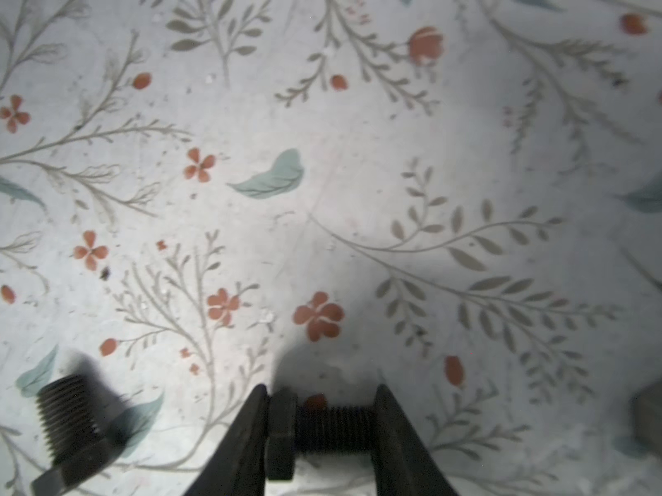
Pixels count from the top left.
Input: How do the black screw @ (327, 425) and the spot at pixel (12, 470) compare, which is closer to the camera? Reply in plain English.
Output: Weighing the black screw @ (327, 425) against the spot at pixel (12, 470) for camera distance, the nearer is the black screw @ (327, 425).
Input: What's the camera's distance to the spot at pixel (408, 31)? Reply in plain English.
Output: The z-distance from the camera to the spot at pixel (408, 31) is 9.3 centimeters.
Input: Along the viewing direction, how far away is the spot at pixel (355, 198)? Reply in plain English.
Output: The picture puts the spot at pixel (355, 198) at a depth of 9.7 centimeters.
Input: Give me the range from the camera to the spot at pixel (625, 373). Reply in plain English.
Output: The distance from the camera to the spot at pixel (625, 373) is 9.1 centimeters.
Input: In the actual world, the spot at pixel (632, 131) is how far from the spot at pixel (355, 198)? Reply in plain English.
Output: The direct distance between the spot at pixel (632, 131) and the spot at pixel (355, 198) works out to 8.7 centimeters.
Input: Guess how far the spot at pixel (114, 330) is from the lens. Reply in plain English.
Output: Relative to the camera, the spot at pixel (114, 330) sits at a depth of 10.7 centimeters.
